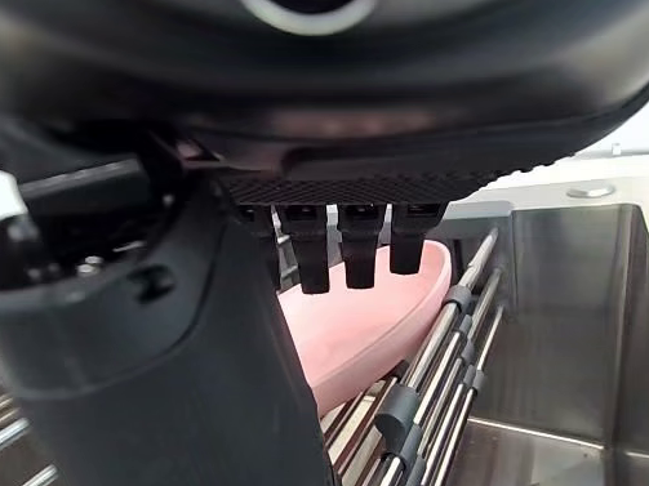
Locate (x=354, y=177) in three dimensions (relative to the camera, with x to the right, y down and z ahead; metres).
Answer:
(0.006, -0.013, 0.074)

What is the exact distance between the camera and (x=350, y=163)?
0.066 meters

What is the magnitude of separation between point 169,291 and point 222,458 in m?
0.030

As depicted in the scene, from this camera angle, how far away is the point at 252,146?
0.201ft

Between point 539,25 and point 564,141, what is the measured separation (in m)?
0.023

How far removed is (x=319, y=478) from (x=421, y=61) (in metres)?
0.082

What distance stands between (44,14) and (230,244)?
0.038m

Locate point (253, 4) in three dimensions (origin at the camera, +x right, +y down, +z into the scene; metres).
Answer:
(-0.008, -0.027, 0.044)

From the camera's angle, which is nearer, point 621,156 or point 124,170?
point 124,170

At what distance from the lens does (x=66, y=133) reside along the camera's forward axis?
2.22 inches

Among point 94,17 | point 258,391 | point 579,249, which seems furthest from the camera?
point 579,249

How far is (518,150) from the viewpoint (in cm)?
6.3

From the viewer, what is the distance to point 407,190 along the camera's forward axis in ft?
0.280

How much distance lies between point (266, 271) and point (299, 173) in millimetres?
19

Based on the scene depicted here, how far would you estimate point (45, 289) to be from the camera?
5.1cm

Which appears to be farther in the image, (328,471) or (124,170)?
(328,471)

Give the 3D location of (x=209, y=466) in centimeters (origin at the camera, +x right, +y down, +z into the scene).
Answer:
(-1.8, 3.5, 6.4)

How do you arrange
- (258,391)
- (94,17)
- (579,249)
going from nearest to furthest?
(94,17)
(258,391)
(579,249)

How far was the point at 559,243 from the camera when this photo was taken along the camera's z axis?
0.982 feet

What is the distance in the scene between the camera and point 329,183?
0.079 metres

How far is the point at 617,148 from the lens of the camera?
0.399m

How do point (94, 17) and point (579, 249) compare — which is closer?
point (94, 17)

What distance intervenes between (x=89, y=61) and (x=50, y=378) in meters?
0.040
